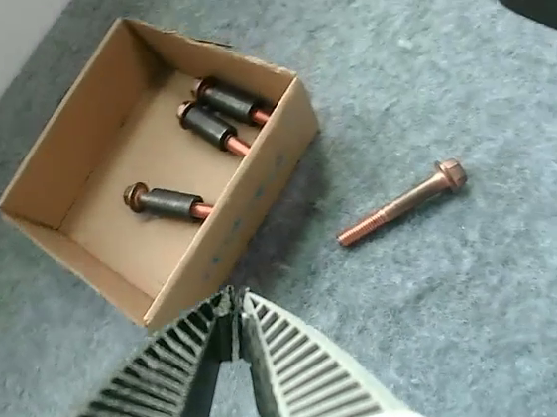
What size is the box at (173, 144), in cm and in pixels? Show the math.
Real size ~ 15.9 cm
Endpoints: (86, 280), (233, 51)
Apparent size = sqrt((233 - 86)**2 + (280 - 51)**2) = 272 px
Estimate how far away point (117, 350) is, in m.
0.29
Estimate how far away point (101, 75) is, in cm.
31.0
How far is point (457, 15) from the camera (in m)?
0.27
